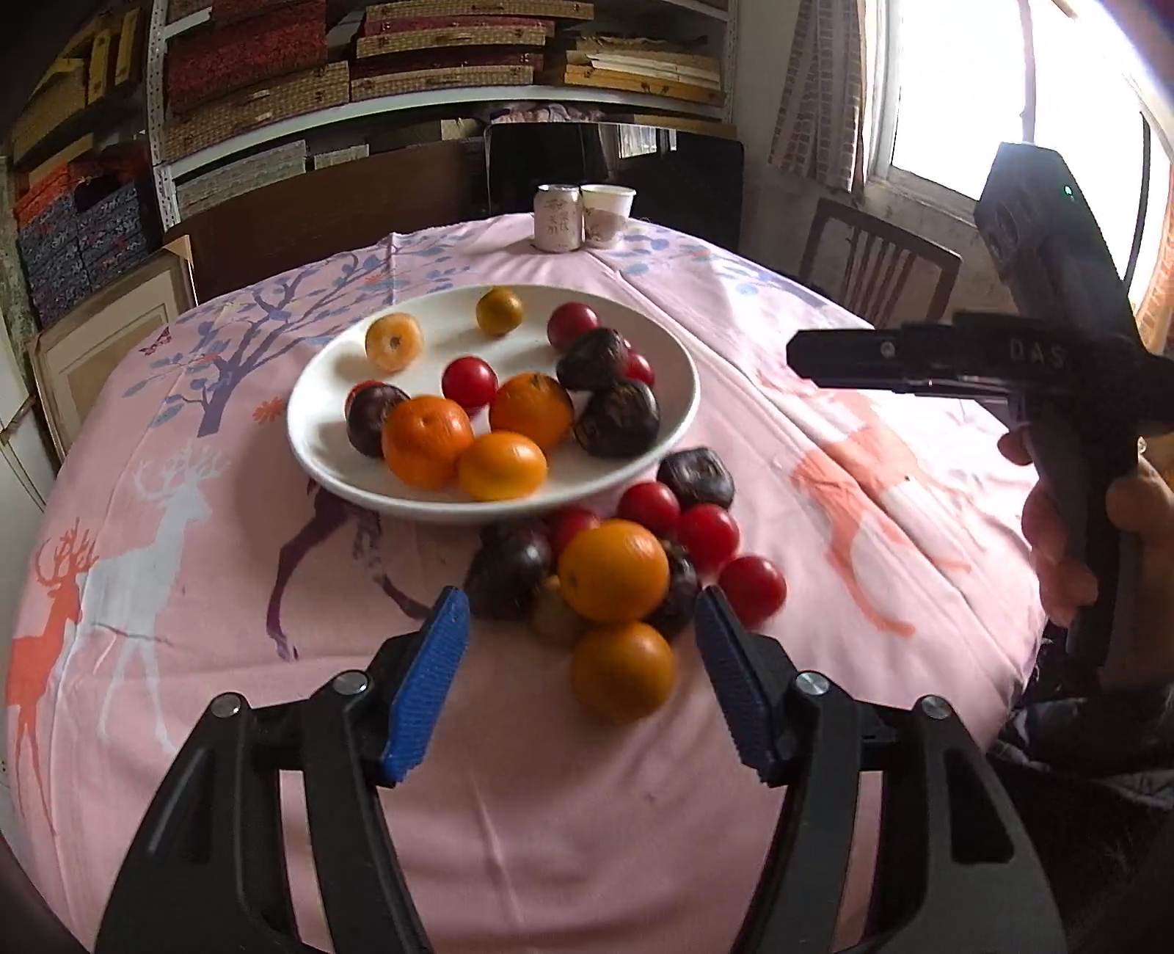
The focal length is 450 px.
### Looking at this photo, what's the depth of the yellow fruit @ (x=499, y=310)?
About 32.2 cm

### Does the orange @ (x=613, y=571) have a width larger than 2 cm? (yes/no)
Yes

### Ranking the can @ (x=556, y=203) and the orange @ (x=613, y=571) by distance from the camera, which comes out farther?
The can

